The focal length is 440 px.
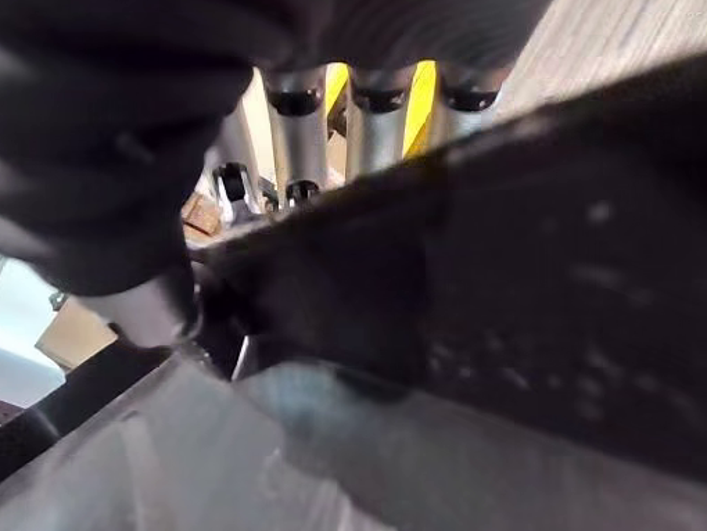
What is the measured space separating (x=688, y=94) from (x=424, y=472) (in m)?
0.07

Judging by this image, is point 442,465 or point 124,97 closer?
point 124,97

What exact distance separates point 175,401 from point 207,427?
0.055 ft

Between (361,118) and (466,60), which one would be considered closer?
(466,60)

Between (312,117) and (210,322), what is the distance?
0.06 meters

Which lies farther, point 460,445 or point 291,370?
point 291,370

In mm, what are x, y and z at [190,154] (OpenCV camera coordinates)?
(-25, -17, 65)

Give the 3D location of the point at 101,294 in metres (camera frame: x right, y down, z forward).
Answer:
(-0.048, 0.006, 0.080)

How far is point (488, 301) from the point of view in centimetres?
6.6

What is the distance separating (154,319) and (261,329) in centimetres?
3.0

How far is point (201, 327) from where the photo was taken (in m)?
0.11

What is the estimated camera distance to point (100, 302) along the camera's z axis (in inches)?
3.29

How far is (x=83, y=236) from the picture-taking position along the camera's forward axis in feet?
0.21

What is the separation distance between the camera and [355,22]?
72 mm

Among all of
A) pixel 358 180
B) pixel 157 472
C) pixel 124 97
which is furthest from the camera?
pixel 157 472

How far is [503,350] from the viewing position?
7.0 cm

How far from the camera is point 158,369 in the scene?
0.14 metres

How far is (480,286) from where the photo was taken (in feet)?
0.21

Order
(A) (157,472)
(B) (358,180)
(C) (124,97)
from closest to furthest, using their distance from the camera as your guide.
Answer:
(C) (124,97), (B) (358,180), (A) (157,472)

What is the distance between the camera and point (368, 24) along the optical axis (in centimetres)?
7.3

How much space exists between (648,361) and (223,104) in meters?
0.07

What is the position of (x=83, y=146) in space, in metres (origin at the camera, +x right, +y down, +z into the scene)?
(-0.034, -0.015, 0.053)

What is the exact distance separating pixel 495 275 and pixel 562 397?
22mm
